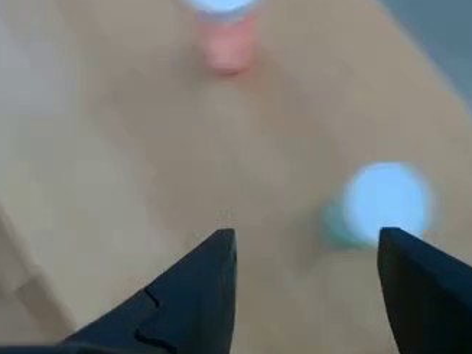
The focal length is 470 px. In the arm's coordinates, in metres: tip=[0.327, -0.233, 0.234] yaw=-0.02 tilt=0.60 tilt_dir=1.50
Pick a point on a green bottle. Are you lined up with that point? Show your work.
Green bottle: pixel (378, 207)
Going straight down, the gripper lands at: (287, 262)
Offset right in the image: about 0.024 m
Offset up in the image: about 0.014 m
Image right, in the arm's axes = (cos(yaw), sin(yaw)) = (cos(-0.02), sin(-0.02)) = (1.000, -0.020)
Image up, in the arm's axes = (-sin(yaw), cos(yaw)) = (0.020, 1.000)
Move = offset right * image right + offset up * image up = 0.024 * (1.000, -0.020) + 0.014 * (0.020, 1.000) = (0.024, 0.014) m
Target = tip + move = (0.327, -0.233) + (0.024, 0.014) = (0.351, -0.219) m
Distance to move = sqrt(0.024^2 + 0.014^2) = 0.028 m
Lined up (within 0.02 m)? 0.028 >= 0.02, so no
